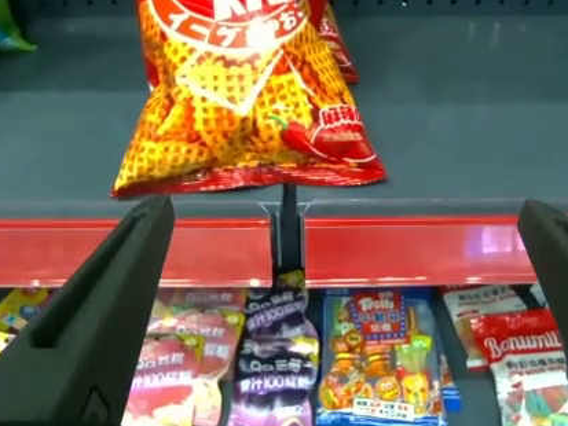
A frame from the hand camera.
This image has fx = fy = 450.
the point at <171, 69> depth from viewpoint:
23 cm
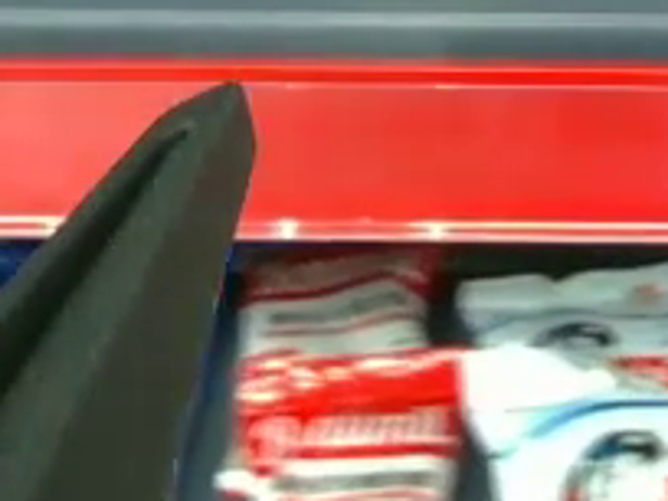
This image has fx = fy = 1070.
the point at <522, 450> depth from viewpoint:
52 cm
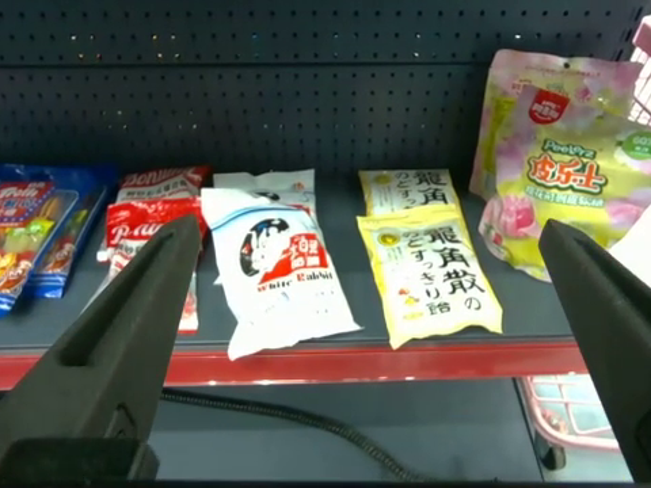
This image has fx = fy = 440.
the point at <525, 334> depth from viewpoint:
45 cm
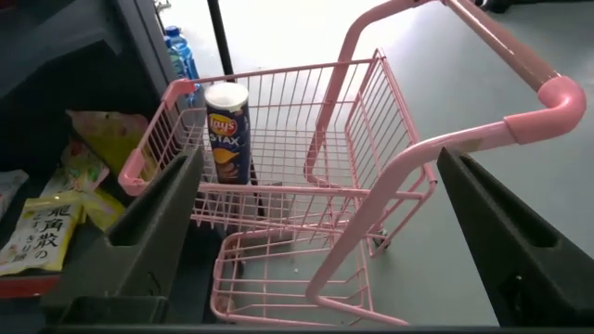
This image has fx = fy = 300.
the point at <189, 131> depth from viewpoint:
71 cm
